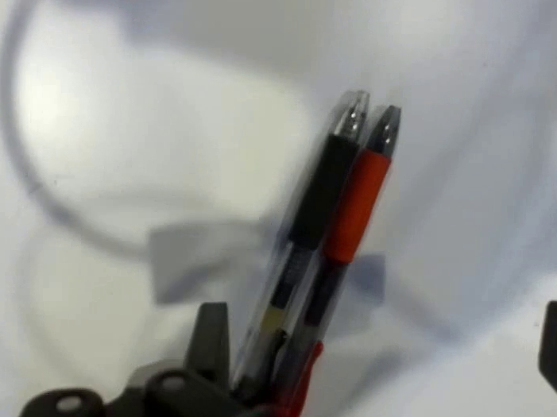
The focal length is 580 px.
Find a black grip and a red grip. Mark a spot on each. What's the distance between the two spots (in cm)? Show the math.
Black grip: at (326, 183), depth ~ 19.4 cm
Red grip: at (372, 164), depth ~ 19.5 cm
Offset across the image ~ 1.7 cm
Depth offset = 19.5 - 19.4 = 0.1 cm
Distance = sqrt(offset across the image**2 + depth offset**2) = sqrt(1.7**2 + 0.1**2) = 1.7 cm
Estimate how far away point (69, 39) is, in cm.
17.8
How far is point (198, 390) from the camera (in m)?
0.113
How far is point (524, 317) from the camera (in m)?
0.238
